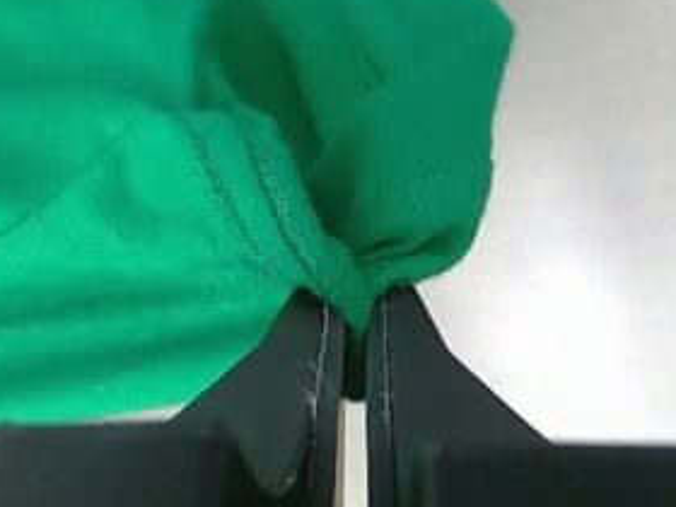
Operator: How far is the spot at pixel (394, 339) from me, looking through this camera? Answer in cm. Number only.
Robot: 11.0
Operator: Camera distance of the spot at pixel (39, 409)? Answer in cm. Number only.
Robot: 24.3
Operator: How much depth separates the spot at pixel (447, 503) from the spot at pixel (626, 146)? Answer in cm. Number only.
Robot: 21.2
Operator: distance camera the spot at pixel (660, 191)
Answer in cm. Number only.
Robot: 24.9
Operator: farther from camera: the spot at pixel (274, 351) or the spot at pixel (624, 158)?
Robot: spot at pixel (624, 158)
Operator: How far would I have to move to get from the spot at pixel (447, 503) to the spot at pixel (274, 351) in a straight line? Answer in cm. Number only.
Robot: 7.3
